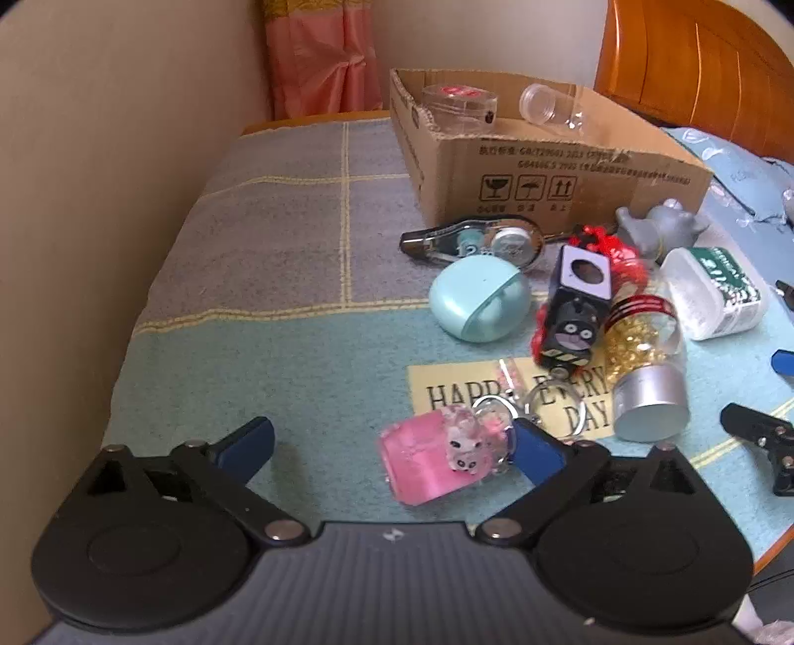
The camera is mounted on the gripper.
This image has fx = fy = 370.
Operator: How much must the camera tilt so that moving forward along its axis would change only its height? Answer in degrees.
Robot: about 39°
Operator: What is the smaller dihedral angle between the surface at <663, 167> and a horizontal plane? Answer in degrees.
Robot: about 87°
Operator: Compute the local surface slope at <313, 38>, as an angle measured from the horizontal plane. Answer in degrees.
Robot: about 79°
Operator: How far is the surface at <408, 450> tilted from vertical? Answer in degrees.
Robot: about 72°
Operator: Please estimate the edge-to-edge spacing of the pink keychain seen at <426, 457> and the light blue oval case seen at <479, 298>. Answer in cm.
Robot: about 5 centimeters
